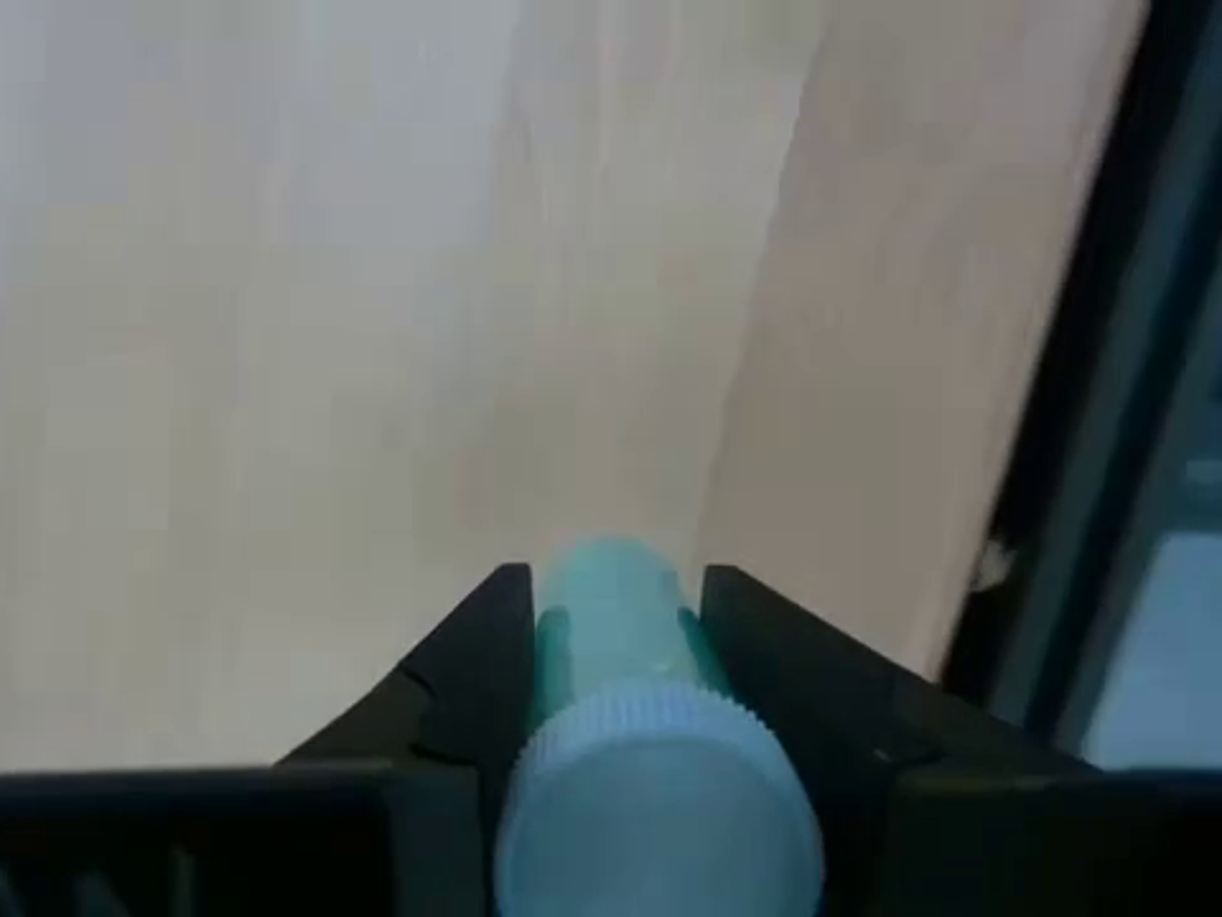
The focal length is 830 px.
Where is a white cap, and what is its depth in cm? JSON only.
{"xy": [655, 818], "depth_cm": 5.4}
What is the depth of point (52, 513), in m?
0.151
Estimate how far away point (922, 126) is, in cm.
13.0
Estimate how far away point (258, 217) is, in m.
0.139
